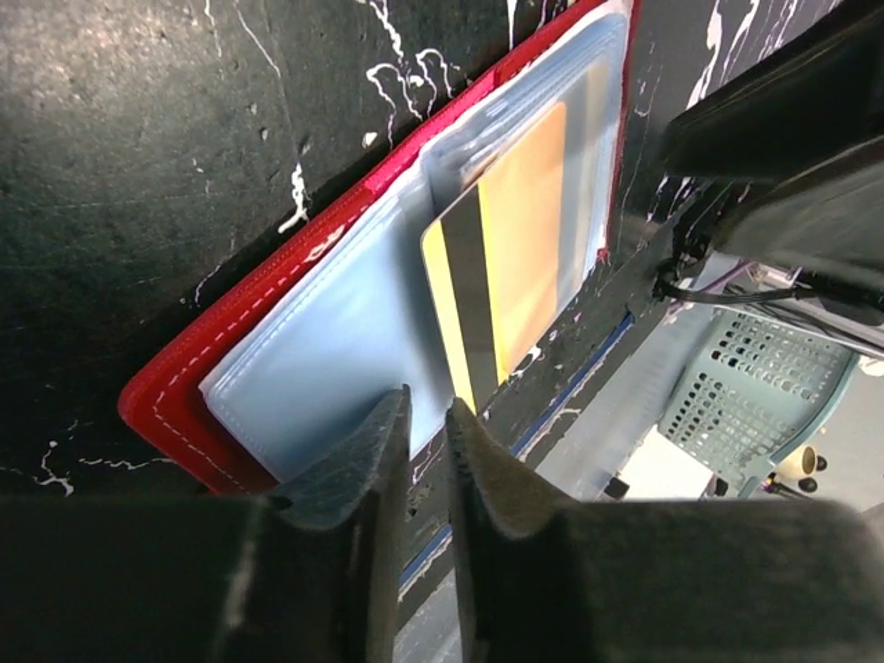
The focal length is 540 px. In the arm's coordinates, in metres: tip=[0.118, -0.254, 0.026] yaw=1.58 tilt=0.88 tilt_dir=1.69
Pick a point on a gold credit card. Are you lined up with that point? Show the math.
Gold credit card: at (518, 249)
Spot straight below the gripper: (420, 400)
Offset right in the picture ≈ 0.036 m
Offset up in the picture ≈ 0.033 m
Picture right, in the arm's axes = (cos(yaw), sin(yaw)) = (cos(1.58), sin(1.58)) = (-0.009, 1.000)
Picture up, in the arm's axes = (-sin(yaw), cos(yaw)) = (-1.000, -0.009)
Move = offset right × picture right + offset up × picture up = 0.036 × (-0.009, 1.000) + 0.033 × (-1.000, -0.009) = (-0.033, 0.036) m
Target = tip + move = (0.118, -0.254) + (-0.033, 0.036) = (0.085, -0.218) m
Distance to move = √((-0.033)² + 0.036²) = 0.049 m
Lined up (within 0.02 m)? 0.049 ≥ 0.02, so no
